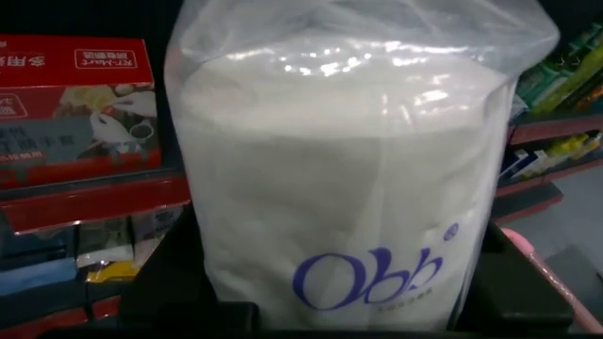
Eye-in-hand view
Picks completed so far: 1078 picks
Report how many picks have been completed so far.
So far, 1078 picks have been completed.

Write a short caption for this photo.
Plastic-wrapped white package held near store shelves

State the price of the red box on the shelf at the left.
I can't tell the red box's price from this photo.

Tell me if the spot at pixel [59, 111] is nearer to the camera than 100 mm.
no

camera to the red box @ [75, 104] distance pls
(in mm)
Close to 253 mm.

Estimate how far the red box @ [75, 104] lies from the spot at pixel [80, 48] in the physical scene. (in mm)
roughly 45 mm

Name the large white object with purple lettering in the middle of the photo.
A clear plastic-wrapped package

